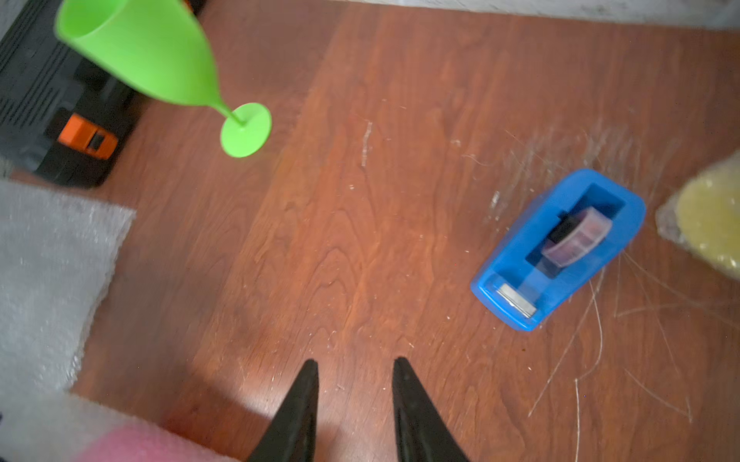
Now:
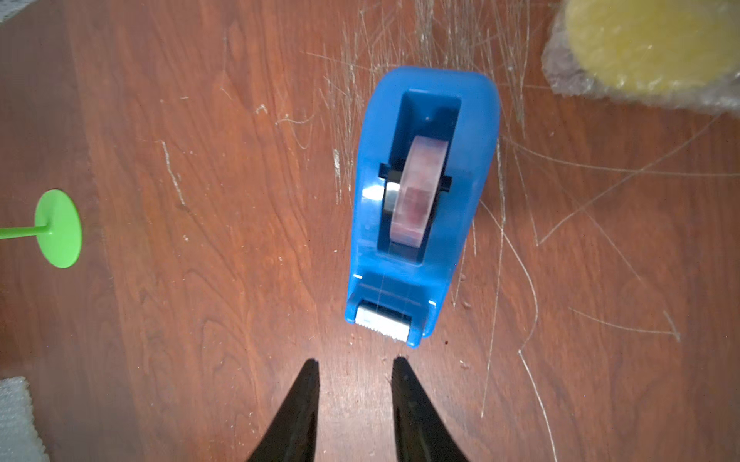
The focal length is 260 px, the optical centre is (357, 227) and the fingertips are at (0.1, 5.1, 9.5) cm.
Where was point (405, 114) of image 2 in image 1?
[585, 194]
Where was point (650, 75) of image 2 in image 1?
[721, 251]
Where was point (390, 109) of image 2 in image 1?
[580, 186]
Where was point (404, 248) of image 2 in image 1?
[546, 265]
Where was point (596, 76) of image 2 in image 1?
[688, 236]
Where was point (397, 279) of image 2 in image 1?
[527, 282]
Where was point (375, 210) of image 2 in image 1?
[540, 233]
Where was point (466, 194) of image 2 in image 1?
[606, 252]
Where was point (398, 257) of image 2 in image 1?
[537, 269]
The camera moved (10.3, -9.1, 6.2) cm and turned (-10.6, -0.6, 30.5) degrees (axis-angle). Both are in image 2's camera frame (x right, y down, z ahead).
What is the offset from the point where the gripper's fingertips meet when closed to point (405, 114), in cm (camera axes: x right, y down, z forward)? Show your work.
Same point in image 1: (585, 194)
Lens distortion: small
With the camera's turn undone = (585, 194) rotated by (10.6, 0.6, -30.5) degrees = (544, 19)
Disparity in x = 544 - 405 = 139 px
Pixels from centre = 544 - 357 = 187 px
Depth = (focal length * move right - pixels from centre * move ahead) / disparity = (260 * 10.3 - 187 * 6.2) / 139 = (2678 - 1159.4) / 139 = 1518.6 / 139 = 10.9 cm
Right of the camera: about 2.0 cm
Down from the camera: about -4.4 cm
From the fingertips = (right, down, depth) - fingertips = (2.0, -4.4, 10.9) - (0.1, 5.1, 9.5) = (1.9, -9.5, 1.4) cm
If I closed now, would that point be between the fingertips? no
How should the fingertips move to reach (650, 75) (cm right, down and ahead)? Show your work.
Same point in image 1: (721, 251)
Lens distortion: small, but non-square pixels can throw off triangulation
Estimated depth: about 10.6 cm
Right of the camera: about 12.0 cm
Down from the camera: about -5.8 cm
From the fingertips = (right, down, depth) - fingertips = (12.0, -5.8, 10.6) - (0.1, 5.1, 9.5) = (11.9, -10.9, 1.1) cm
If I closed now, would that point be between the fingertips? no
